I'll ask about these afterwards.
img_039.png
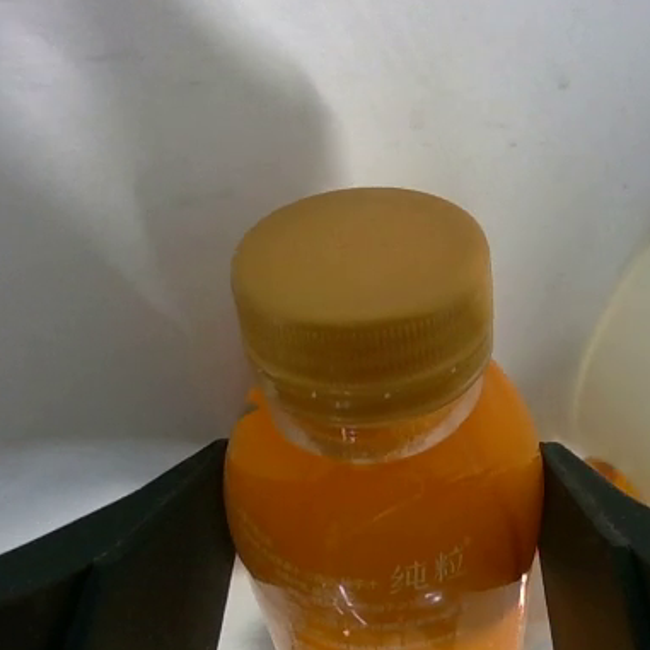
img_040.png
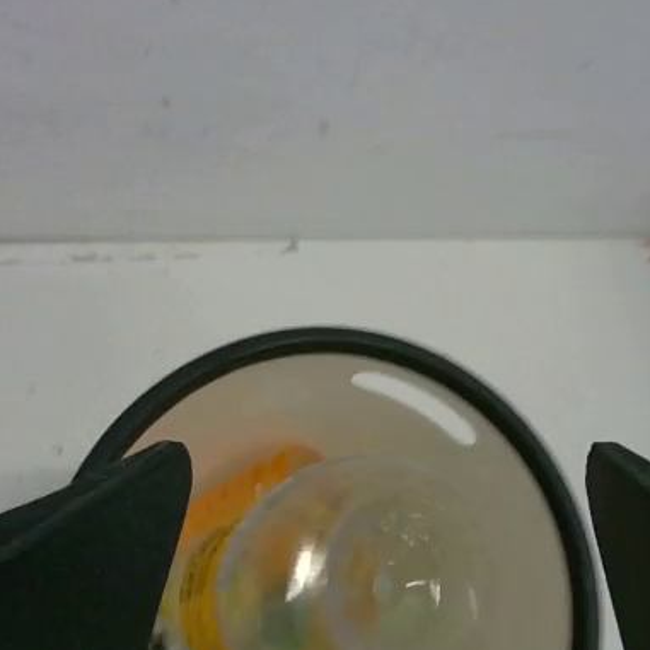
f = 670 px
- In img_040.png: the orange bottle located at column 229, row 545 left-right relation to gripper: left
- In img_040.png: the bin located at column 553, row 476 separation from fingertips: 0.14 m
